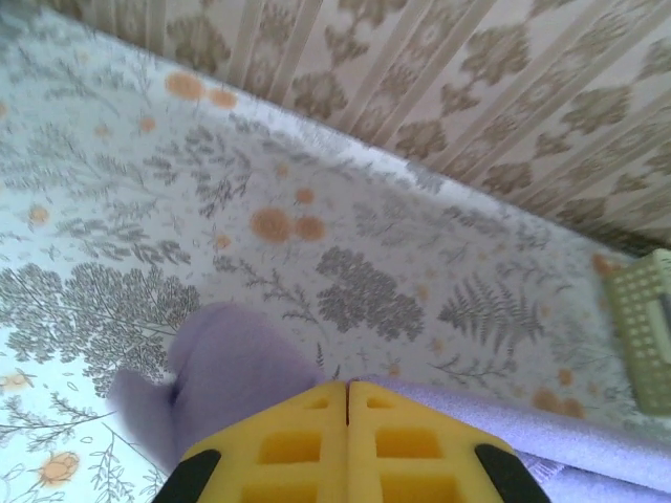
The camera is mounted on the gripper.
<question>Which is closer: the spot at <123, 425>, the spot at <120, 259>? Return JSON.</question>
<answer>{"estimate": "spot at <123, 425>"}</answer>
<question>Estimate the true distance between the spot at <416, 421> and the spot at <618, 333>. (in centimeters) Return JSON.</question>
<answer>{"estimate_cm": 61.2}</answer>
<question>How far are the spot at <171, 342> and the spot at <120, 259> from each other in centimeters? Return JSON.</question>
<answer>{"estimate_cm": 8.3}</answer>
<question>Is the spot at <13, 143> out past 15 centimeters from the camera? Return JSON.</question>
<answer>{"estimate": true}</answer>
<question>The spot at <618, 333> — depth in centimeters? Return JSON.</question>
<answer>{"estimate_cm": 55.4}</answer>
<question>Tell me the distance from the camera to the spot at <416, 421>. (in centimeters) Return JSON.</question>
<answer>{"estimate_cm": 7.2}</answer>
